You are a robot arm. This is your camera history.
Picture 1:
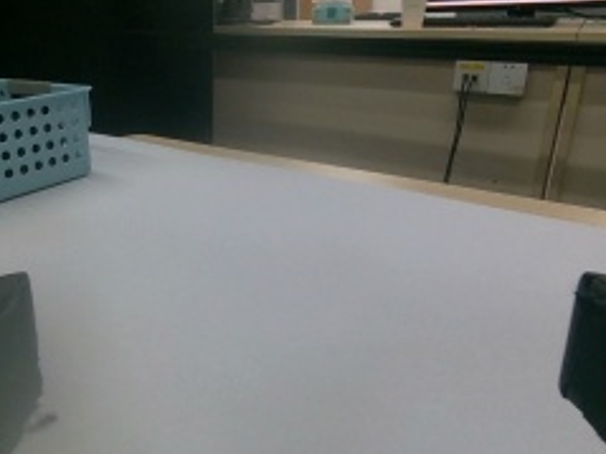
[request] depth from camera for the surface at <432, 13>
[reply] About 1.8 metres.
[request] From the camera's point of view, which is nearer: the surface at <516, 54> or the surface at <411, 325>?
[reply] I'd say the surface at <411, 325>.
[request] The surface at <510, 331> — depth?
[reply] Roughly 0.3 metres.
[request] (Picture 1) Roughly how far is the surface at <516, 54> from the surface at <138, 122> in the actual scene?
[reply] Around 0.9 metres, point to point.
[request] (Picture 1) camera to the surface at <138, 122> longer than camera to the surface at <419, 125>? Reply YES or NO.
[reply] NO
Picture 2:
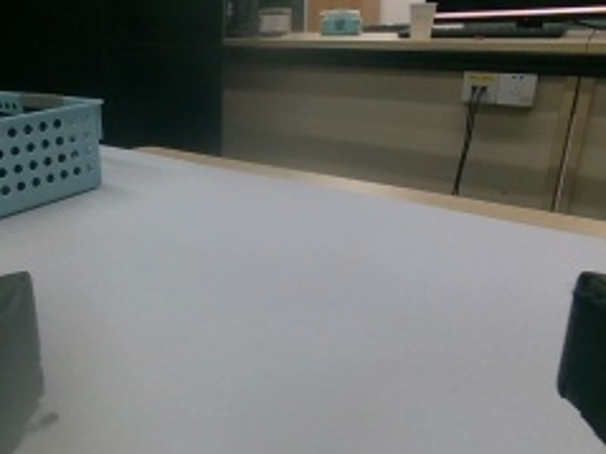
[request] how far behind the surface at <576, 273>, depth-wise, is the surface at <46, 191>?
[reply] 0.1 metres farther.
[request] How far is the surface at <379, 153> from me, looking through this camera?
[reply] Estimated at 1.7 metres.
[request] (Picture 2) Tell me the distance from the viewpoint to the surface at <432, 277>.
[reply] The surface at <432, 277> sits about 0.4 metres away.
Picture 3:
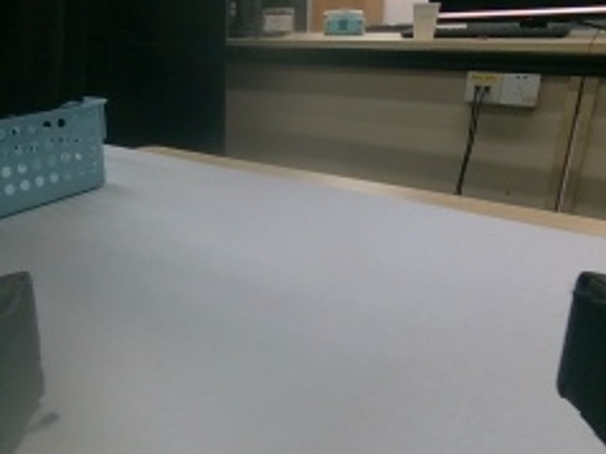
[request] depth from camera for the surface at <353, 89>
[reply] It's 1.6 metres away.
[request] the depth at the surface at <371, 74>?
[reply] Roughly 1.6 metres.
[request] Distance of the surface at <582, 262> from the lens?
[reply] It's roughly 0.4 metres from the lens.
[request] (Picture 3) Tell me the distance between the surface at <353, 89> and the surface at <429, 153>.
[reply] Around 0.3 metres, point to point.
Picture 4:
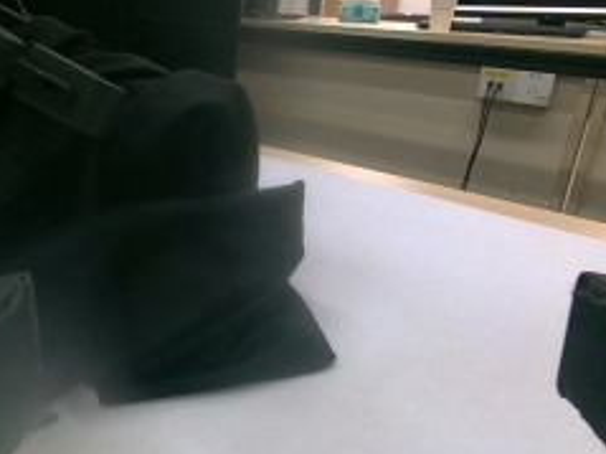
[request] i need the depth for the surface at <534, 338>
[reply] It's roughly 0.3 metres from the lens.
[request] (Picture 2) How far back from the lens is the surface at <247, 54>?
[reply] Somewhere near 1.8 metres.
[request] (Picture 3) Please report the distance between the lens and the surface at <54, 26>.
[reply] Its depth is about 0.5 metres.
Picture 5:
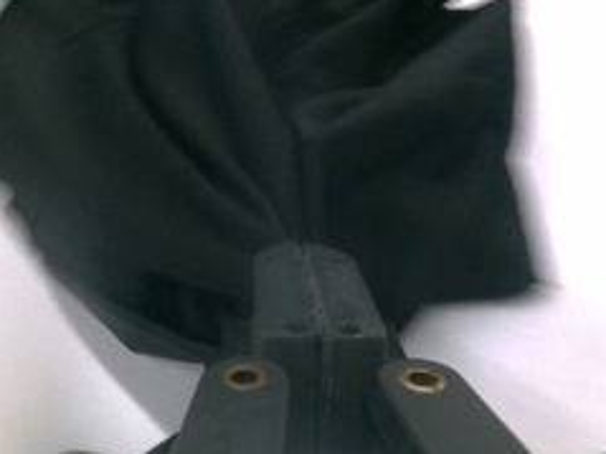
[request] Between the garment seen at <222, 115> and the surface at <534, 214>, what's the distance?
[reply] Roughly 0.1 metres.
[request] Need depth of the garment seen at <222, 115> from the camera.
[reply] Its depth is about 0.2 metres.
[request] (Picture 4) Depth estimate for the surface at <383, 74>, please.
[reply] Maybe 1.6 metres.
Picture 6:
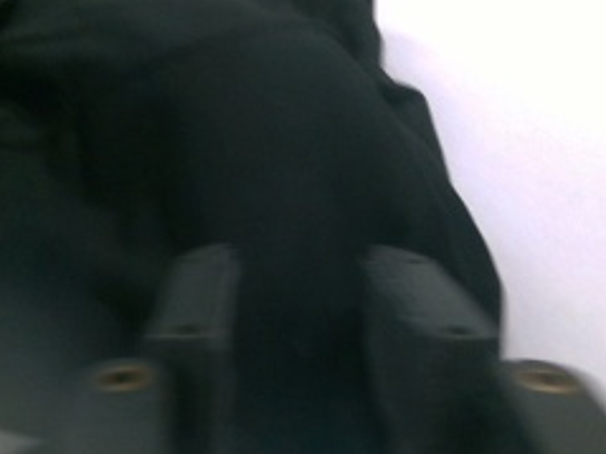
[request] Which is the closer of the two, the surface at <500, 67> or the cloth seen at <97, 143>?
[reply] The cloth seen at <97, 143>, it seems.
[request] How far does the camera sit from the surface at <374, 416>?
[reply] 0.1 metres or so.
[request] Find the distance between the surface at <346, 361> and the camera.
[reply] I'd say 0.1 metres.
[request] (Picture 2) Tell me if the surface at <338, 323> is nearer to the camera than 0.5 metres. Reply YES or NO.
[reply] YES
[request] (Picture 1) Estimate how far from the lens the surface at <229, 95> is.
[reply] 1.8 metres, roughly.
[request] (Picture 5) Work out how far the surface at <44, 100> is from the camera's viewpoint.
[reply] Roughly 0.2 metres.
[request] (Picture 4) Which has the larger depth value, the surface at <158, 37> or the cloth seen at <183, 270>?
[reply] The surface at <158, 37>.
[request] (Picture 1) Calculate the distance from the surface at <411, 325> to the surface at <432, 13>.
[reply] Best guess: 1.7 metres.
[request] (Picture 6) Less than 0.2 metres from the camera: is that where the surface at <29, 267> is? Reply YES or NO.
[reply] YES
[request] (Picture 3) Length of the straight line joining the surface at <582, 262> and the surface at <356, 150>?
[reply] approx 1.3 metres
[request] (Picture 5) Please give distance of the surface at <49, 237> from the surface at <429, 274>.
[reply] They're about 0.1 metres apart.
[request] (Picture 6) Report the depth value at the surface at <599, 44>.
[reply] Maybe 0.3 metres.
